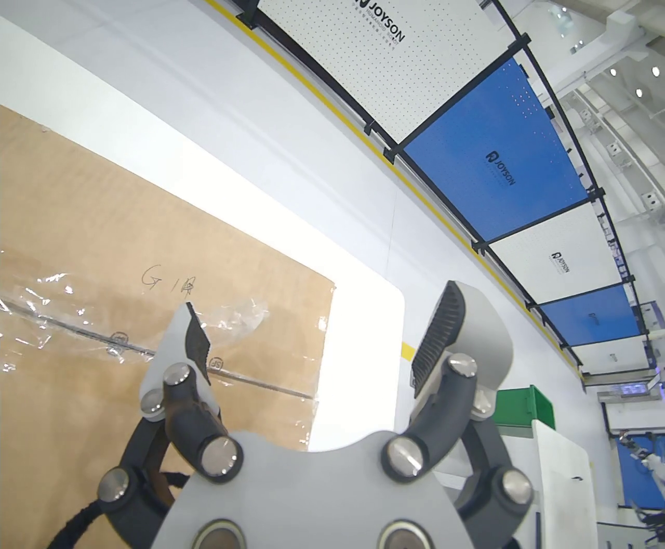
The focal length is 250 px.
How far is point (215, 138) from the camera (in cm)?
119.8
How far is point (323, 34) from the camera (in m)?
1.70
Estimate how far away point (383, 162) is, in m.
2.12
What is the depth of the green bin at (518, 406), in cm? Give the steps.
Physical span ≈ 24.4 cm
Edges: (519, 389), (527, 436)
Span in pixels = √((527 - 519)² + (436 - 389)²) = 48 px
Distance = focal length · physical span / span in pixels = 250 · 24.4 / 48 = 127.1 cm
